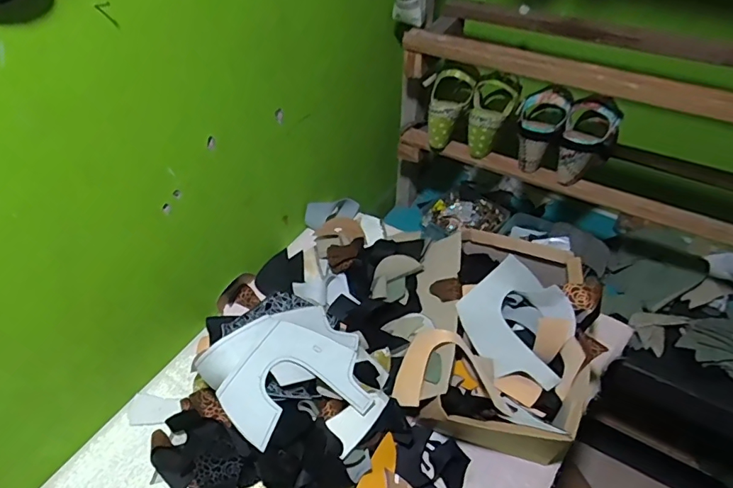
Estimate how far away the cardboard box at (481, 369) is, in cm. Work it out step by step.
Edges: (530, 242), (474, 444)
Physical span ≈ 32.4 cm
Span in the image = √((530 - 474)² + (444 - 242)²) = 210 px
Focal length ≈ 470 px
Distance from the camera = focal length × physical span / span in the image = 470 × 32.4 / 210 = 72.5 cm
